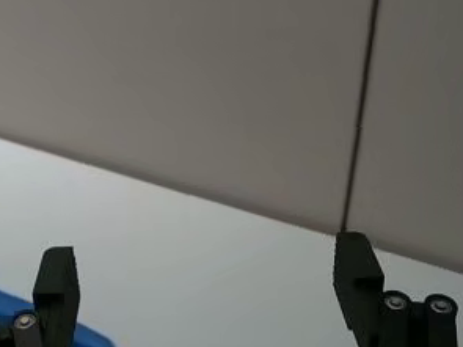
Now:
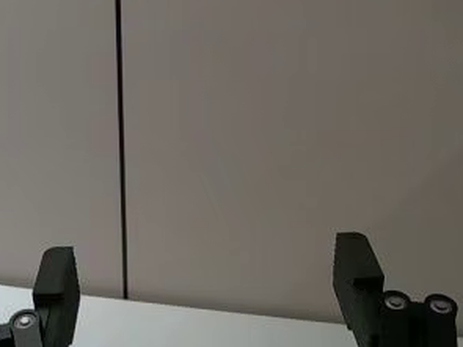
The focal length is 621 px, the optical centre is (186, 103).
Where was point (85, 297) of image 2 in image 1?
[299, 229]
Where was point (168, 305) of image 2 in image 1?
[392, 254]
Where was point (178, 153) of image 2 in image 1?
[435, 87]
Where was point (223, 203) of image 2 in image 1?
out of view
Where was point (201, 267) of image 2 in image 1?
[439, 221]
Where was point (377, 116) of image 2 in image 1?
out of view
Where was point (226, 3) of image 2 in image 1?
out of view
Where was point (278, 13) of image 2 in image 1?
out of view
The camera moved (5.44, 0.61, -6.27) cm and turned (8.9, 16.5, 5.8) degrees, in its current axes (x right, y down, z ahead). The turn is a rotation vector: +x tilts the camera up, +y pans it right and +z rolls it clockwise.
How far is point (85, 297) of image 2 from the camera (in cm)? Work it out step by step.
In image 1: (299, 229)
Lens distortion: small
With the camera's turn undone = (299, 229) rotated by (-8.9, -16.5, -5.8) degrees = (137, 328)
Shift in x = 137 − 85 = 52 px
Pixels from centre = 137 − 186 = -49 px
Depth = (focal length × move right − pixels from centre × move ahead) ÷ shift = (621 × 5.44 − (-49) × (-6.27)) ÷ 52 = (3378.24 − 307.23) ÷ 52 = 3071.01 ÷ 52 = 59.1 cm
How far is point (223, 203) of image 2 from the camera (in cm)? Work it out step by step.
In image 1: out of view, so can't triangulate
Estimated depth ≈ 54.0 cm
